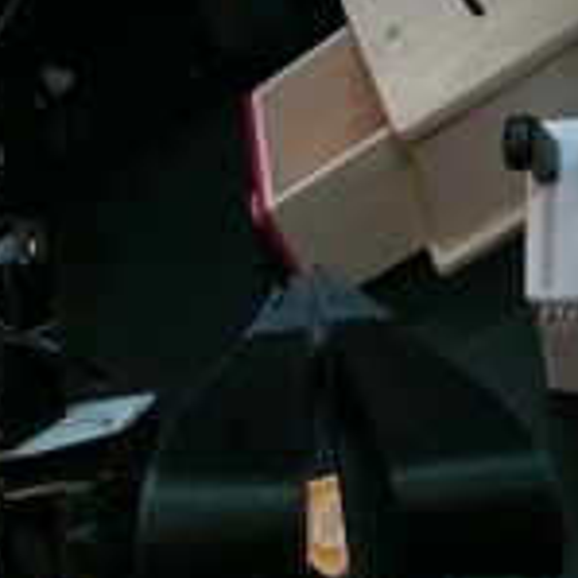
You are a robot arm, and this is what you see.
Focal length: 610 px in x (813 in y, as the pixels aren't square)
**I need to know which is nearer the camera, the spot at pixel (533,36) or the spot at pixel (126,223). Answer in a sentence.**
The spot at pixel (533,36) is closer to the camera.

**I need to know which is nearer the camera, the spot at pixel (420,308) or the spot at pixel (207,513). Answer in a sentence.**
The spot at pixel (207,513) is closer to the camera.

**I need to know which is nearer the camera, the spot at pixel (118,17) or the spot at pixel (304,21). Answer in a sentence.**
The spot at pixel (304,21) is closer to the camera.

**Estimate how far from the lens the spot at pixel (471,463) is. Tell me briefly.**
3.2 inches or so.

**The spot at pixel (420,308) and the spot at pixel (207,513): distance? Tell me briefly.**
About 15.2 inches, straight-line.

